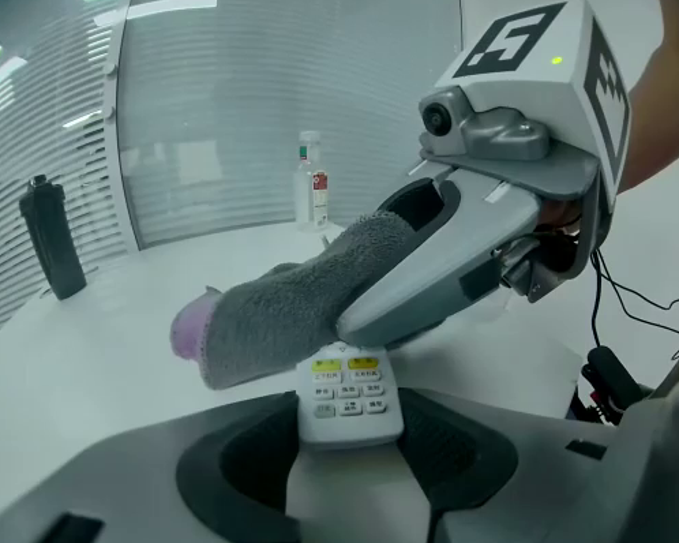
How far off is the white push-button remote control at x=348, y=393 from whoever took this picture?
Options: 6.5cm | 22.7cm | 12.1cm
6.5cm
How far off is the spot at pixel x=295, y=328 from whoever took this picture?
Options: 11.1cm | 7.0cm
11.1cm
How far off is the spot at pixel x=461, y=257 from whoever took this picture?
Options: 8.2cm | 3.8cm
8.2cm
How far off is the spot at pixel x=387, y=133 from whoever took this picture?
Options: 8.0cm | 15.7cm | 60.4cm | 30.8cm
60.4cm
